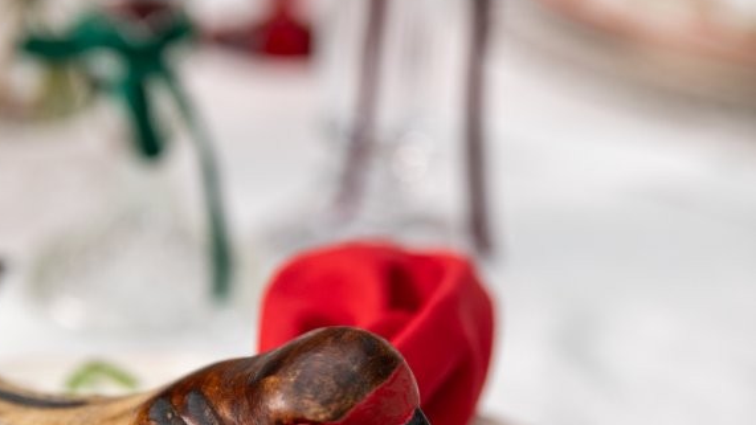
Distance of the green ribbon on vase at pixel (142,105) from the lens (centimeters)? 59.3
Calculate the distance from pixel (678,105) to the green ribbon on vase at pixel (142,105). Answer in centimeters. 23.6
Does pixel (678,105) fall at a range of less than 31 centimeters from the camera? No.
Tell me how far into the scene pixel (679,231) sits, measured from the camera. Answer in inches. 26.5
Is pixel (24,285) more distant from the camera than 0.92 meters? No.
